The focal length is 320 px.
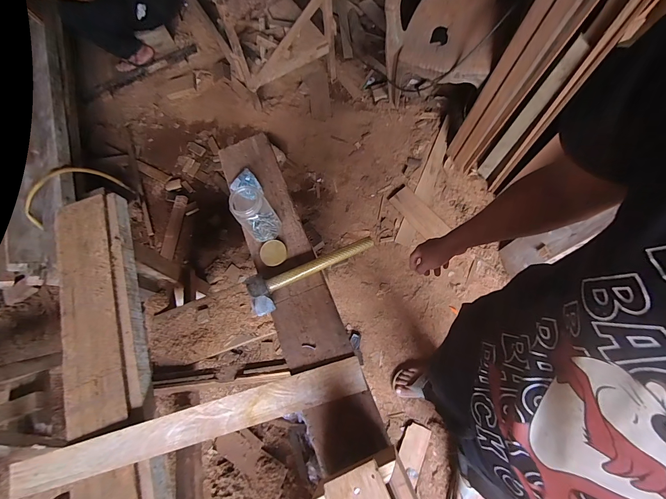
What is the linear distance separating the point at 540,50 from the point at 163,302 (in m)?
1.55

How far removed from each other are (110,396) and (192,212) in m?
1.01

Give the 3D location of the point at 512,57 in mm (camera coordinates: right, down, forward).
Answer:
(658, -708, 1171)

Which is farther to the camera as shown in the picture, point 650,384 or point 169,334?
point 169,334

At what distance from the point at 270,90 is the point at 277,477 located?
5.930ft

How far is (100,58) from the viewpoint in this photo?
5.639 feet

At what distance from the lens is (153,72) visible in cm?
181.0

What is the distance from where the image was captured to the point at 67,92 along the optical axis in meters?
1.41

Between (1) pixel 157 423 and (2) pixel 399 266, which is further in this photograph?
(2) pixel 399 266

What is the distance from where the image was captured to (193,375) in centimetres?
92.1

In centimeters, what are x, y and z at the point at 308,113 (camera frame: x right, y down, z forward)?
(-13.4, -73.3, 171.6)

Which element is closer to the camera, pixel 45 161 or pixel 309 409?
pixel 309 409

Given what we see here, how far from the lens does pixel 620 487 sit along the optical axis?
0.763 feet

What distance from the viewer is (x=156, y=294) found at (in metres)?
1.04

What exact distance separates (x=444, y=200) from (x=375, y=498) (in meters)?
1.30

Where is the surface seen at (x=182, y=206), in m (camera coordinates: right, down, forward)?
(-0.726, -0.206, 1.534)

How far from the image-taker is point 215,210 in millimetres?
1569

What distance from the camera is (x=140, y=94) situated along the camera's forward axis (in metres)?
1.78

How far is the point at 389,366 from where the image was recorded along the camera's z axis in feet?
4.32

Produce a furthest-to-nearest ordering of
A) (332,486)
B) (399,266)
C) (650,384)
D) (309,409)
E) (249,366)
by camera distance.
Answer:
(399,266), (249,366), (309,409), (332,486), (650,384)

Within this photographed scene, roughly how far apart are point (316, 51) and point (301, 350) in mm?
1514

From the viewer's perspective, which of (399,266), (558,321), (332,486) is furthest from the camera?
(399,266)

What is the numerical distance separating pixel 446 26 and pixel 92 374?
5.643 ft
